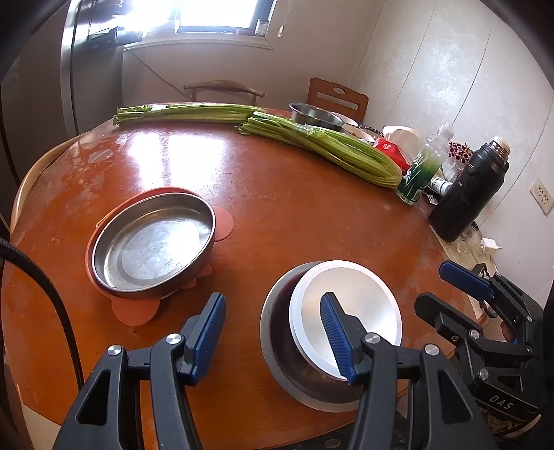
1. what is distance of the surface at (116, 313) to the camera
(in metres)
Approximately 0.136 metres
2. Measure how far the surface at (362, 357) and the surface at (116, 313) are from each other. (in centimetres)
Approximately 18.2 centimetres
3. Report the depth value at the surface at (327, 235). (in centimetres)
Approximately 30.2 centimetres
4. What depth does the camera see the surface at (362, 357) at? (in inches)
Approximately 2.7 inches
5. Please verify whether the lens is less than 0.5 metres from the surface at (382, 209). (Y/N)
Y
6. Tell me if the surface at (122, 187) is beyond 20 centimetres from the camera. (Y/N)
Y
